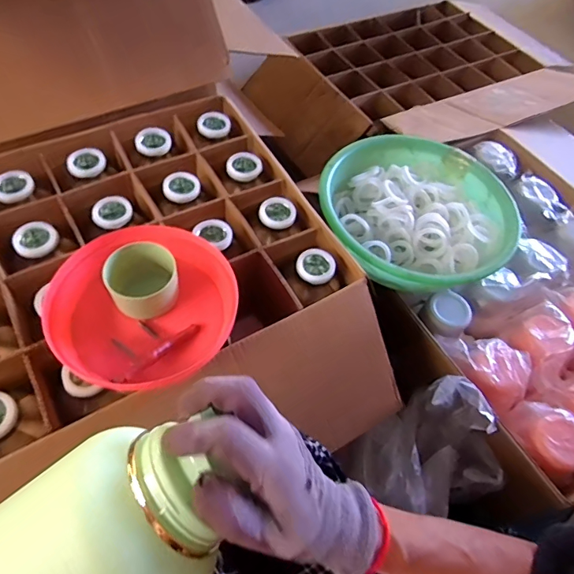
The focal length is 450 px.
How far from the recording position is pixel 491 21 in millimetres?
1670

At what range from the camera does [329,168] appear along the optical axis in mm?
838

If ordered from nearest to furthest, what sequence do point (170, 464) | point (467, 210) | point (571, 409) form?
point (170, 464), point (571, 409), point (467, 210)

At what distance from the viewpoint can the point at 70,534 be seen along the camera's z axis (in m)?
0.25

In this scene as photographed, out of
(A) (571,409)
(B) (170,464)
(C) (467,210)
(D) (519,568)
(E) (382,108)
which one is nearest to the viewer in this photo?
(B) (170,464)

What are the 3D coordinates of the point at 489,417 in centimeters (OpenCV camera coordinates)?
(31.0, 20.0, 68.7)

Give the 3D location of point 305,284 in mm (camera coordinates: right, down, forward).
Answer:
(28, -4, 681)

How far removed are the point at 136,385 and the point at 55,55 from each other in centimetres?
61.7

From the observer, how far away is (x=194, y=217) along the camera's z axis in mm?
722

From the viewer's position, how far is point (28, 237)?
2.116 ft

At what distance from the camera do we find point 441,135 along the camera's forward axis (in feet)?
3.68

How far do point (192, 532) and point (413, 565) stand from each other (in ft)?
0.54

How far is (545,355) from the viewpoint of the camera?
767 millimetres

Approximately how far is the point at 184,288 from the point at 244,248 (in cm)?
14.9

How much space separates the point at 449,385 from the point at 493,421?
80mm

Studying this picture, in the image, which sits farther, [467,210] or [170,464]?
[467,210]

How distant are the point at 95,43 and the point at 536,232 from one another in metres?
0.94

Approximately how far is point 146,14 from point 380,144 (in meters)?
0.48

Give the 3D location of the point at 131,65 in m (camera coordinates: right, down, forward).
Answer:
(-0.281, -0.399, 0.809)

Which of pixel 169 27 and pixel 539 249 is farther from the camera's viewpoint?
pixel 539 249

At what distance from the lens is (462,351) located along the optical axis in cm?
76.6

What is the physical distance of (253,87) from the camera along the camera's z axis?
4.552 feet
